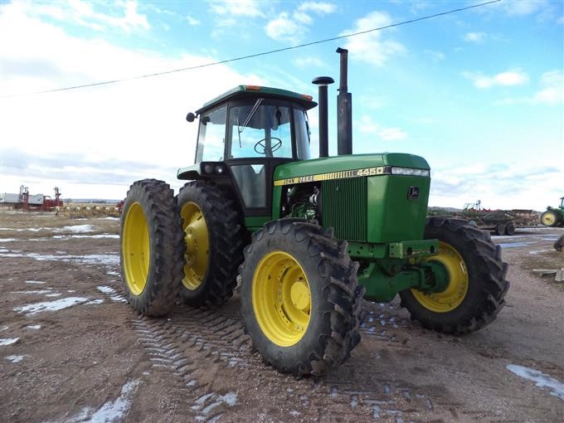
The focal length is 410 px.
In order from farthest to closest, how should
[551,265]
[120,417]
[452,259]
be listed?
[551,265] > [452,259] > [120,417]

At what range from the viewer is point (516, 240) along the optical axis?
63.8 feet

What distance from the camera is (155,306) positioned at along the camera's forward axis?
454 centimetres

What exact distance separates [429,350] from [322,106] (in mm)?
2818

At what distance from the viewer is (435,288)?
4.35 metres

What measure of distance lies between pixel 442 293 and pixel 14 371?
13.4 ft

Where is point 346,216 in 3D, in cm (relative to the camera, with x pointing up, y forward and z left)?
(-4, 396, -62)

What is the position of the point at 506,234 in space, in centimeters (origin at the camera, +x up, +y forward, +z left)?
(-136, 2439, -1336)

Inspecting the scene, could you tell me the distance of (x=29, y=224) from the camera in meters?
20.4

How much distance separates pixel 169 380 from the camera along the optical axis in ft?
10.2

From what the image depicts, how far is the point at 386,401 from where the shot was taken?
2879mm

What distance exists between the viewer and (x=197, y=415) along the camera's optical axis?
264 centimetres

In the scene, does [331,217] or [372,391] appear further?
[331,217]

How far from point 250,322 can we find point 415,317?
2138 mm

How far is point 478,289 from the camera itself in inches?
163

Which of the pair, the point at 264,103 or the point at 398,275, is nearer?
the point at 398,275

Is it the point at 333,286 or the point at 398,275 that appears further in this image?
the point at 398,275

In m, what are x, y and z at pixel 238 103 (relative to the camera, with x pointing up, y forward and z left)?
(1.33, 5.02, 0.53)

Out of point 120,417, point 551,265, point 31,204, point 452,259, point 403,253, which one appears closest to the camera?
point 120,417

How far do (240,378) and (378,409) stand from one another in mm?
1051

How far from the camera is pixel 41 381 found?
3076 mm

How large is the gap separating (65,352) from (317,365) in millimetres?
2283

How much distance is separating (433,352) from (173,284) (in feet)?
8.99
